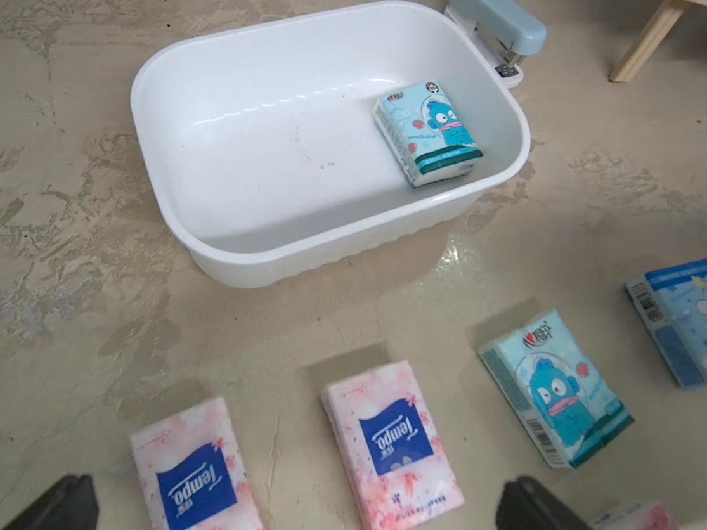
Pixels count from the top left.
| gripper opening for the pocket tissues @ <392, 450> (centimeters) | 5.1 |
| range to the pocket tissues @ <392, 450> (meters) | 0.220 |
